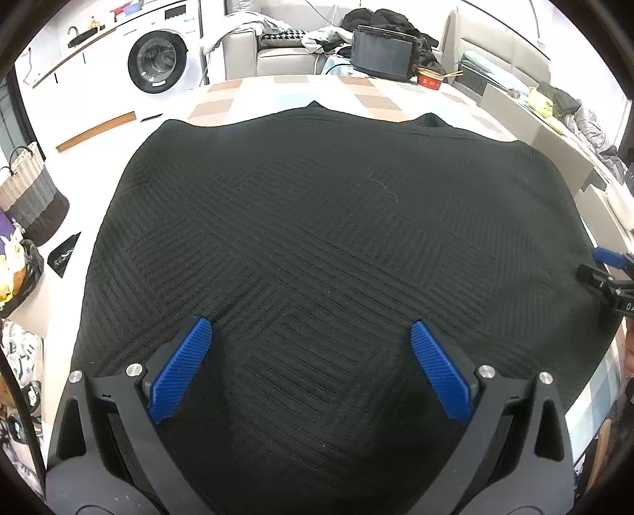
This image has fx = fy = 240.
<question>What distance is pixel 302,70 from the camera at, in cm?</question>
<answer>About 113.4 cm.</answer>
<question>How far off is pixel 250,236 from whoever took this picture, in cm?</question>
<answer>About 13.5 cm.</answer>
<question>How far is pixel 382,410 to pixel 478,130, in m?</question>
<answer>About 0.436 m.</answer>
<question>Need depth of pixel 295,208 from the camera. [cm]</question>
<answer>About 15.1 cm.</answer>
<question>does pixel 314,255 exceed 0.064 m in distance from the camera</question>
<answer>Yes.</answer>
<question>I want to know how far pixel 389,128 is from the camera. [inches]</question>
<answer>About 9.1 in.</answer>
